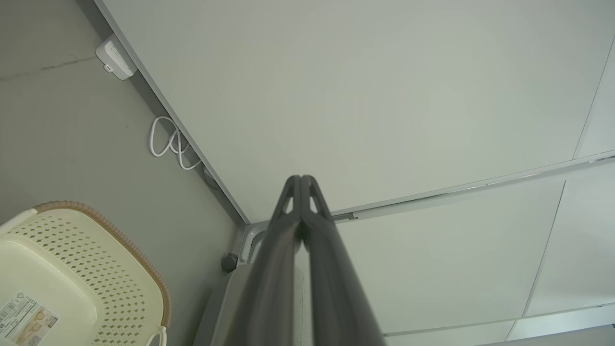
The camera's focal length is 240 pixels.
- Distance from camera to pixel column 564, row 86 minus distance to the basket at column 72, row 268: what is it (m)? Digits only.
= 0.234
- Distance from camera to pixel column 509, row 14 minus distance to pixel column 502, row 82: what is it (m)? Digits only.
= -0.088
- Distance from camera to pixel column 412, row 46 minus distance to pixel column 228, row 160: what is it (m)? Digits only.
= -0.196
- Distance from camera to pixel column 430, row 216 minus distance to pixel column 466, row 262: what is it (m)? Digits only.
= -0.145
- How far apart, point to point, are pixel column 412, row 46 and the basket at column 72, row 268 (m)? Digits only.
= 0.842
